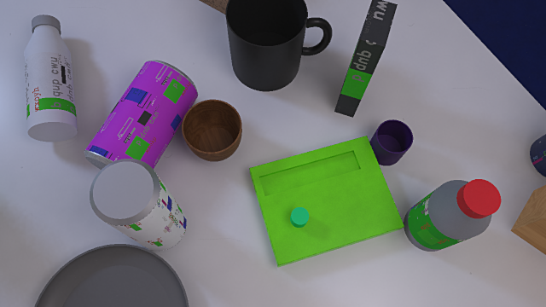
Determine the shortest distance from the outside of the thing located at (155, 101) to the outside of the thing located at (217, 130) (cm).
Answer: Approximately 0.7 centimetres
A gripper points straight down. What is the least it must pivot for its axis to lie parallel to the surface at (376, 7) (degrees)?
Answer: Approximately 90 deg
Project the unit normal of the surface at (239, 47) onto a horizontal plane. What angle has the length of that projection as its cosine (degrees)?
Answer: Approximately 1 deg
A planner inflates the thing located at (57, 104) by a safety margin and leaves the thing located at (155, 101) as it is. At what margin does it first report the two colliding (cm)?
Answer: Approximately 3.4 centimetres
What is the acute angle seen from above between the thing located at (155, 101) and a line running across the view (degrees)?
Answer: Approximately 65 deg
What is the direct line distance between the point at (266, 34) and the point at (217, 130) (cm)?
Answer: Approximately 14.0 centimetres
